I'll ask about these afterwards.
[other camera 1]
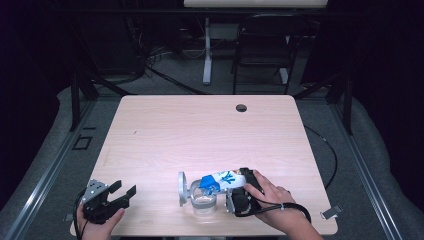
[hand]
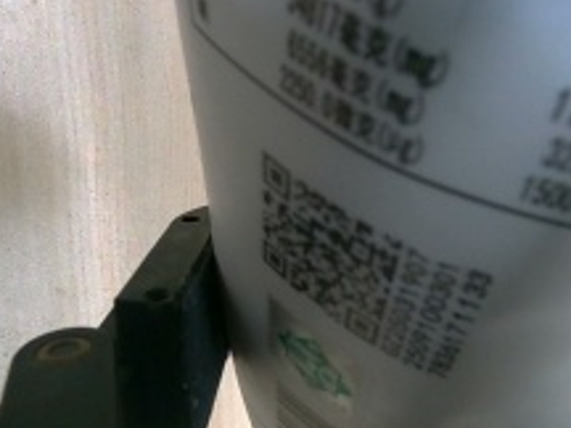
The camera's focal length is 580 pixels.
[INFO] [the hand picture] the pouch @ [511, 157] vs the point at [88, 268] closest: the pouch @ [511, 157]
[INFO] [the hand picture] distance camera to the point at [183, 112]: 192 millimeters
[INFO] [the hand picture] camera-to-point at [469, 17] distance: 39 millimeters
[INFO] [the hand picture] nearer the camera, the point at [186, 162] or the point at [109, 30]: the point at [109, 30]
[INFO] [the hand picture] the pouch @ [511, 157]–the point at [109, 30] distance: 150 millimeters
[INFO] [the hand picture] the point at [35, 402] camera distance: 64 millimeters
